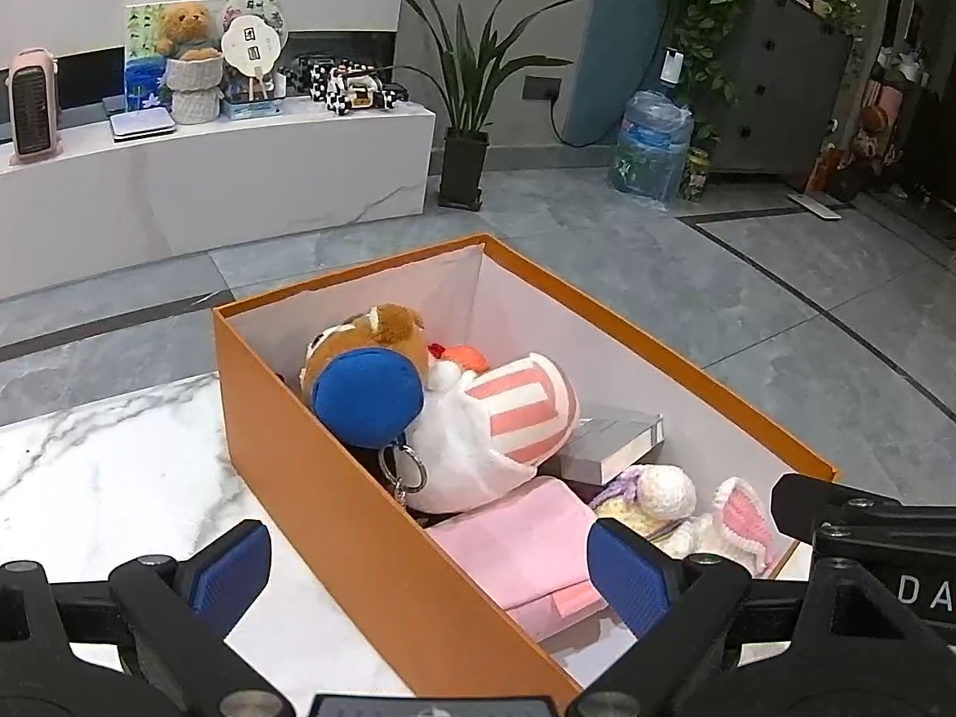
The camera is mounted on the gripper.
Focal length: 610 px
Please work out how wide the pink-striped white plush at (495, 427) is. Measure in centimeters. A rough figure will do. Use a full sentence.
The real width of the pink-striped white plush at (495, 427) is roughly 5 centimeters.
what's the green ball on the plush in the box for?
it's blue, not green
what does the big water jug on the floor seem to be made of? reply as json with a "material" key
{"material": "plastic"}
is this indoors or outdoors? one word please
indoors
